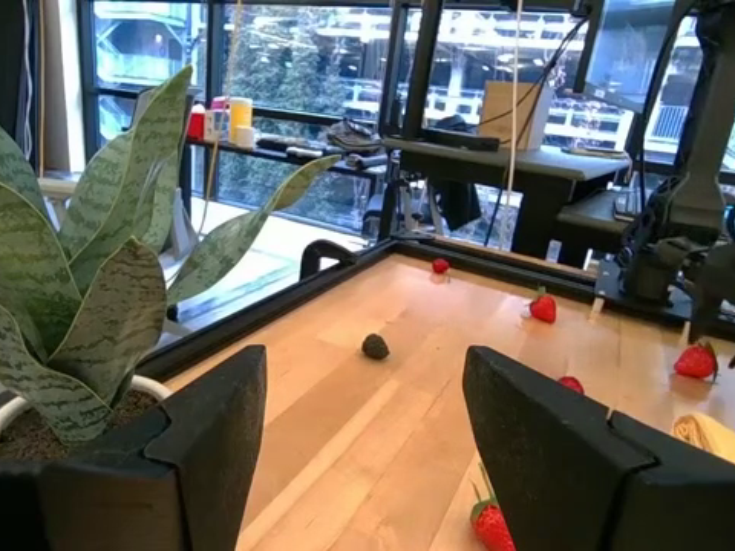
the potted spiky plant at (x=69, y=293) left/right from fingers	4.2 in to the left
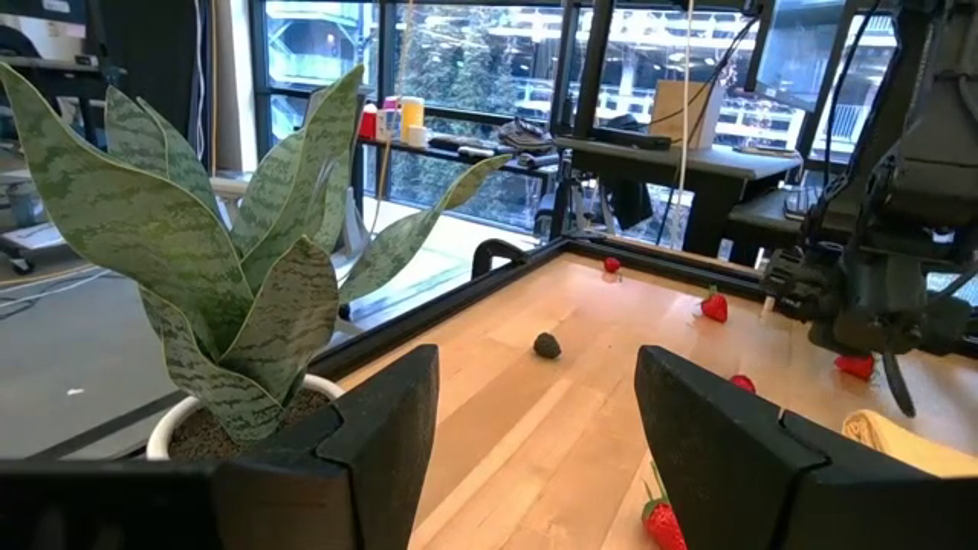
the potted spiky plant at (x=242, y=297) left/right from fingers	4.2 in to the left
